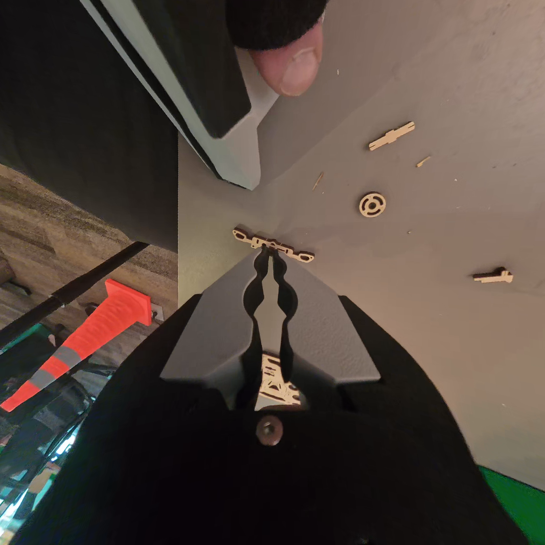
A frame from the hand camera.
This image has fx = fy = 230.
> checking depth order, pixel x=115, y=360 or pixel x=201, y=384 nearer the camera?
pixel x=201, y=384
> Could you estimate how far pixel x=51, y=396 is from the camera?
about 161.3 centimetres
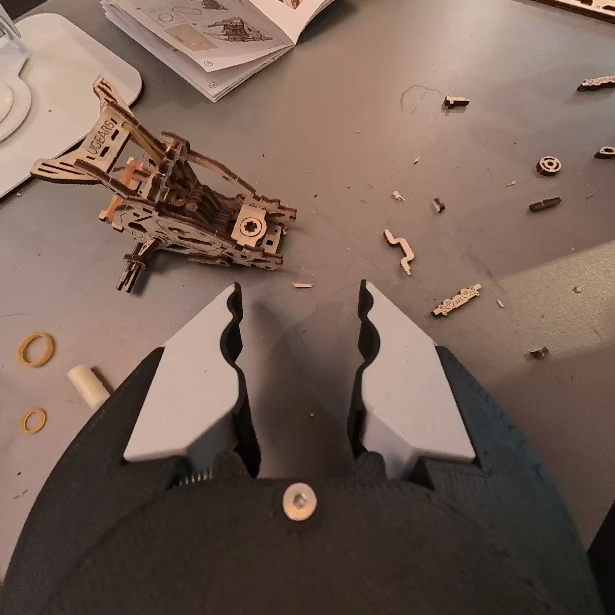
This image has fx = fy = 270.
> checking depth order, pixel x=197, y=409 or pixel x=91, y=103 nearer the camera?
pixel x=197, y=409
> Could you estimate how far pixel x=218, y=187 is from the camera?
about 19.2 centimetres
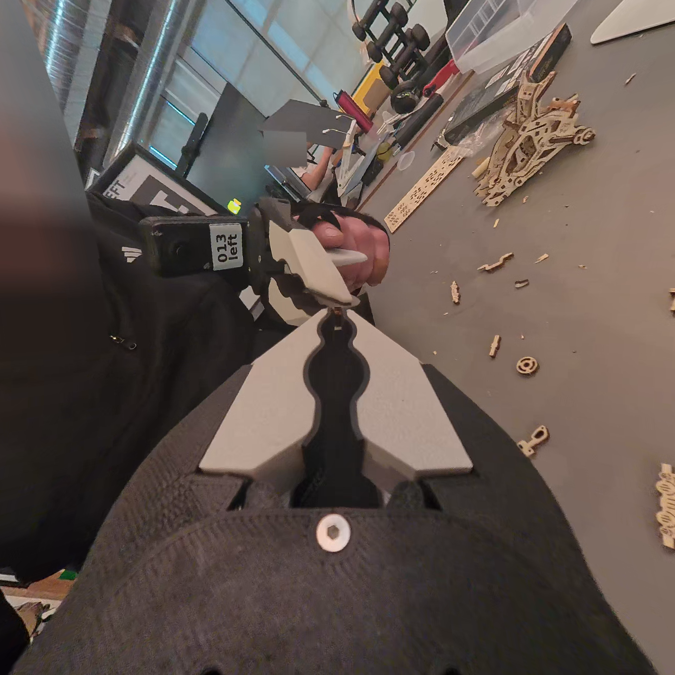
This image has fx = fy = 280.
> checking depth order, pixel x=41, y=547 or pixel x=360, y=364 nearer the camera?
pixel x=360, y=364
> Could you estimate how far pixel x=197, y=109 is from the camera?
about 399.0 centimetres
